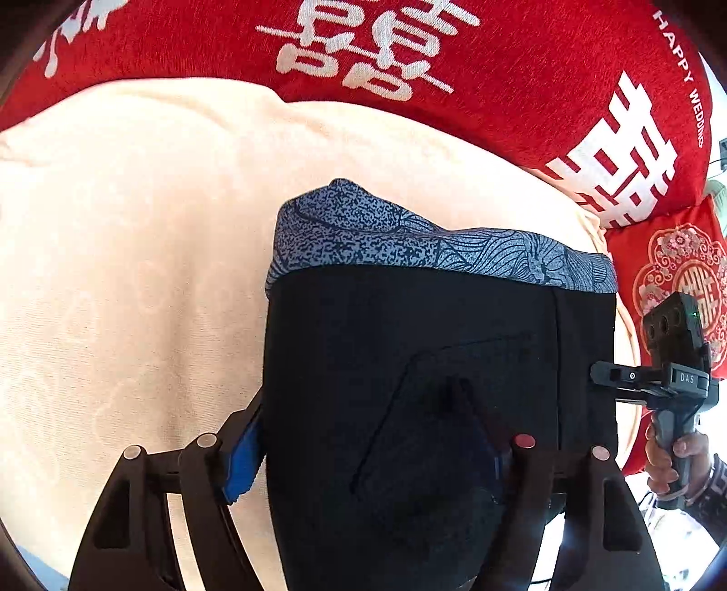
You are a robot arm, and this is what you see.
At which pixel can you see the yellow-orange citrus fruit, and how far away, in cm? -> I don't see the yellow-orange citrus fruit anywhere in the frame.
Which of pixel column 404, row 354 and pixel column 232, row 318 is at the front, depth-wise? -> That's pixel column 404, row 354.
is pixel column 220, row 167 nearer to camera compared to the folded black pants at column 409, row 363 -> no
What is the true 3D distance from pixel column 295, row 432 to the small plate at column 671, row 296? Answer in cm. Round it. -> No small plate in view, so I can't say.
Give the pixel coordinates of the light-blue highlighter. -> The camera can't see the light-blue highlighter from here.
